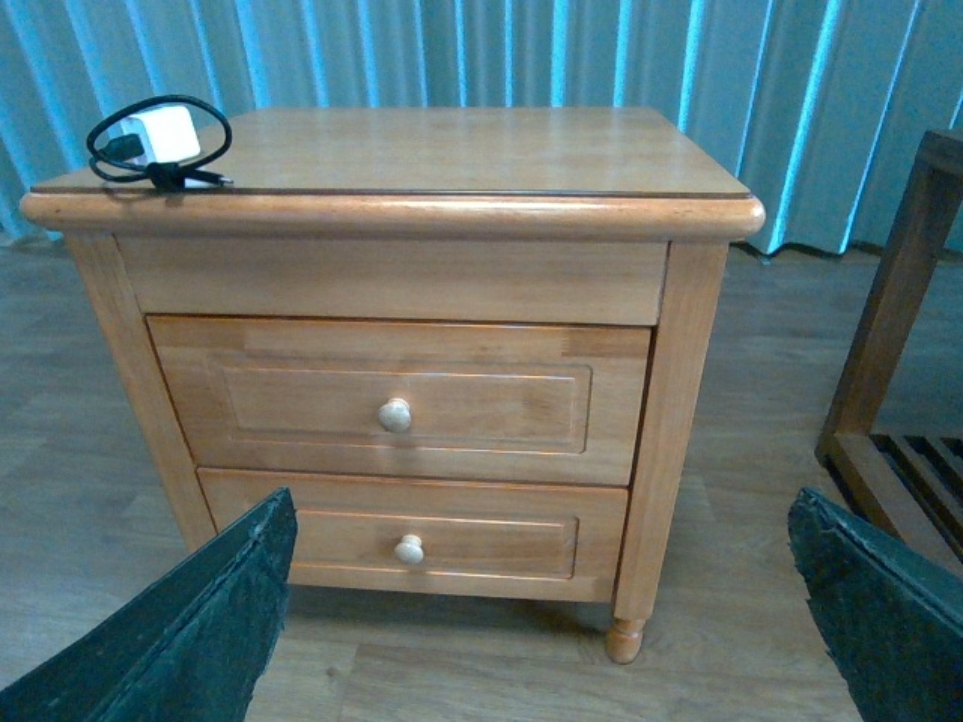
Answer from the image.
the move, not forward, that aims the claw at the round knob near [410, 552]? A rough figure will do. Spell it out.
left by three inches, down by thirteen inches
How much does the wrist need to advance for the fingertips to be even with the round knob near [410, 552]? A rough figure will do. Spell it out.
twelve inches
